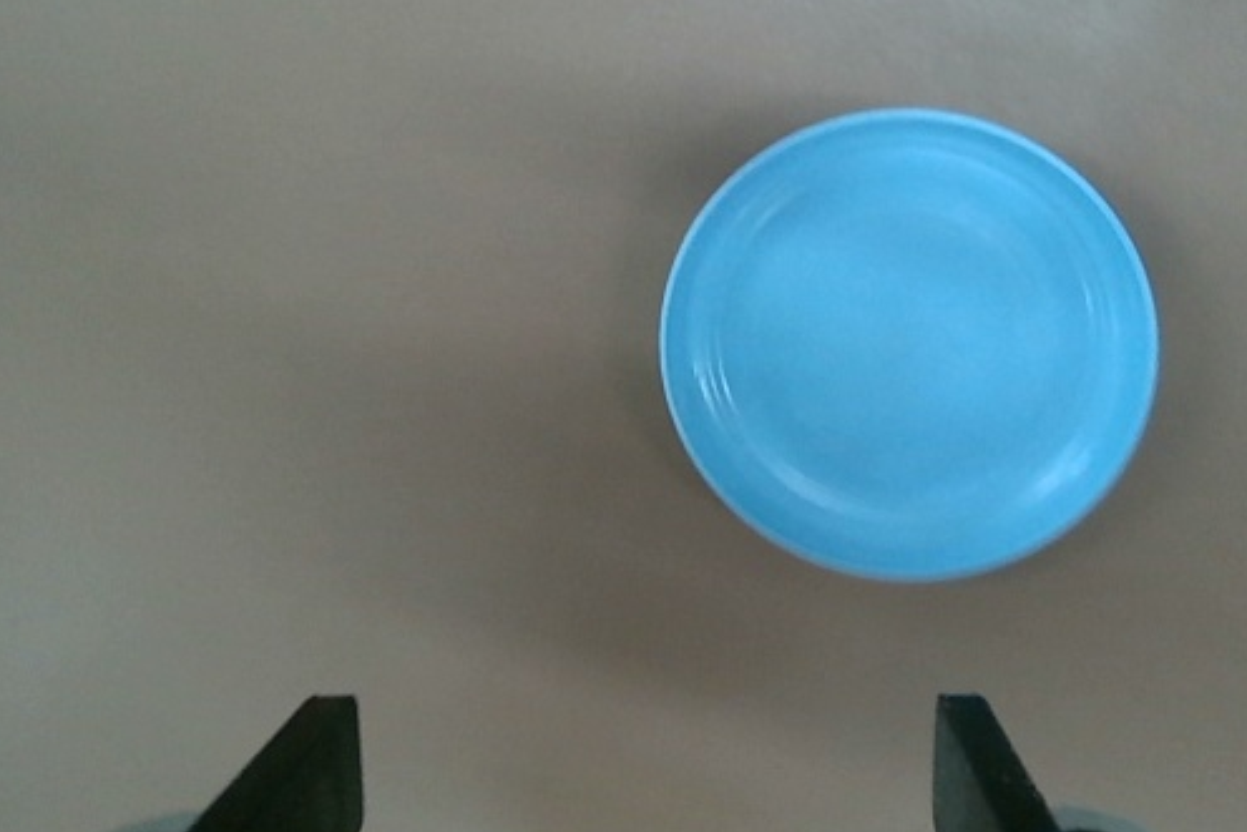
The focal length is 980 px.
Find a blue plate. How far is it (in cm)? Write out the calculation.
Position in the image: (908, 330)
Endpoints: (662, 345), (1157, 345)
Size in the image = 1157 − 662 = 495 px
Actual size ≈ 19.5 cm
Depth = focal length × actual size ÷ size in the image = 980 × 19.5 ÷ 495 = 38.6 cm
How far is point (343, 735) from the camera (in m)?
0.145
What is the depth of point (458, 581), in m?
0.493
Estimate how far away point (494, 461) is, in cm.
46.8
